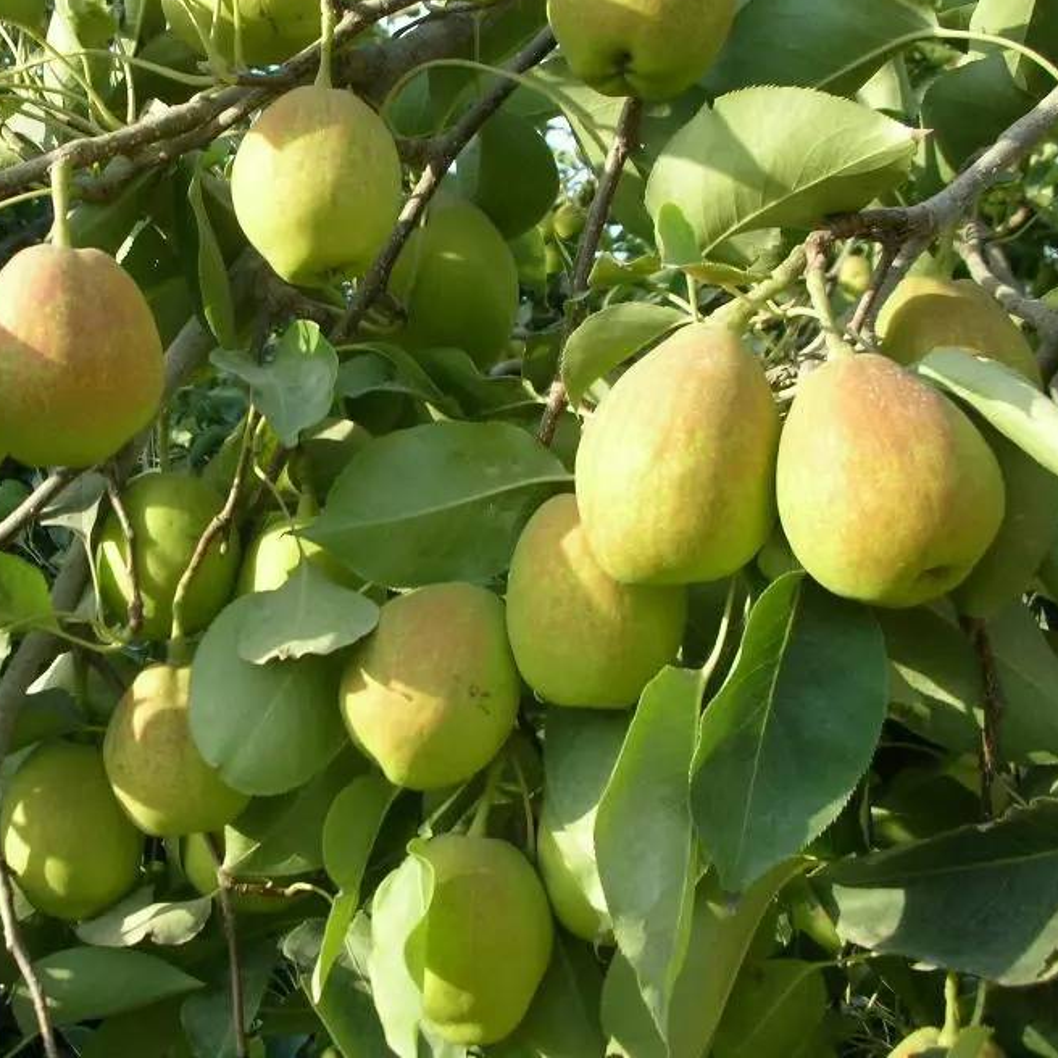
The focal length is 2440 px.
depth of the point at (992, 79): 88.0 centimetres
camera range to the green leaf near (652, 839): 66.7 centimetres
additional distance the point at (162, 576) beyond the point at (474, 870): 13.4 centimetres
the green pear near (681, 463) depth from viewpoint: 66.0 centimetres
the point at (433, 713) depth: 73.1 centimetres
